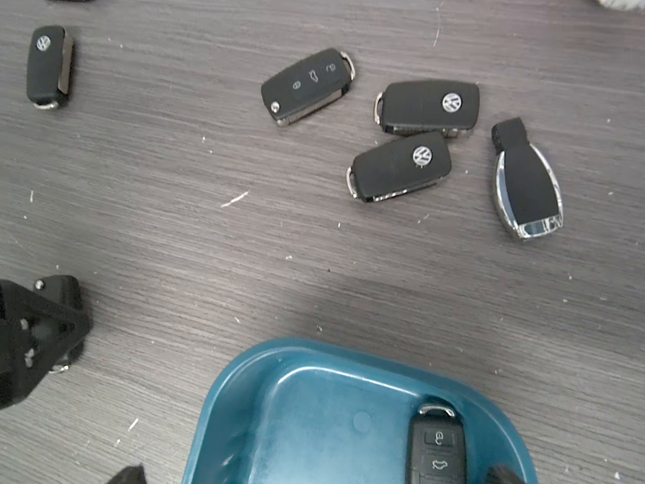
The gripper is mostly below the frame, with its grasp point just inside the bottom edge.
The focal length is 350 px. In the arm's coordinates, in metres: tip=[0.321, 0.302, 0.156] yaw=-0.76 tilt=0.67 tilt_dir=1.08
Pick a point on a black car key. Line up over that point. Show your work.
Black car key: pixel (310, 84)
Where the gripper would land: (369, 406)
Gap right in the picture ≈ -0.039 m
Gap up in the picture ≈ 0.208 m
Picture right, in the arm's axes = (cos(yaw), sin(yaw)) = (cos(-0.76), sin(-0.76)) = (0.725, -0.689)
Picture up, in the arm's axes = (-sin(yaw), cos(yaw)) = (0.689, 0.725)
Move = gap right × picture right + gap up × picture up = -0.039 × (0.725, -0.689) + 0.208 × (0.689, 0.725) = (0.115, 0.178) m
Goal = tip + move = (0.321, 0.302) + (0.115, 0.178) = (0.436, 0.480) m
Distance to move = √(0.115² + 0.178²) = 0.212 m
Lined up before moving (within 0.02 m)? 0.212 ≥ 0.02, so no
